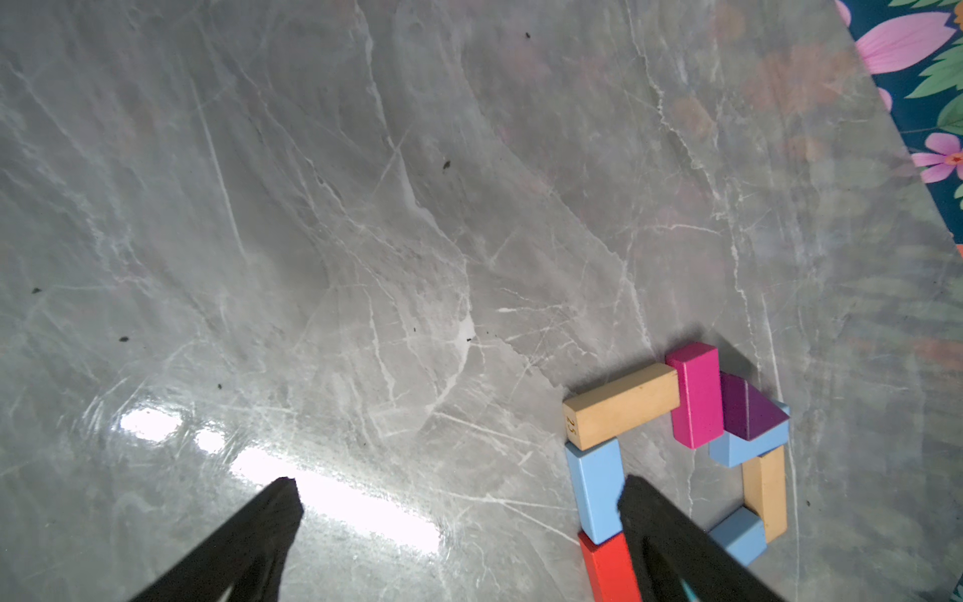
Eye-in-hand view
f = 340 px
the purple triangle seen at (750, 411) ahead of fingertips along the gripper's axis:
4.0 in
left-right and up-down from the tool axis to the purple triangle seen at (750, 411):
7.1 in right, 2.7 in down
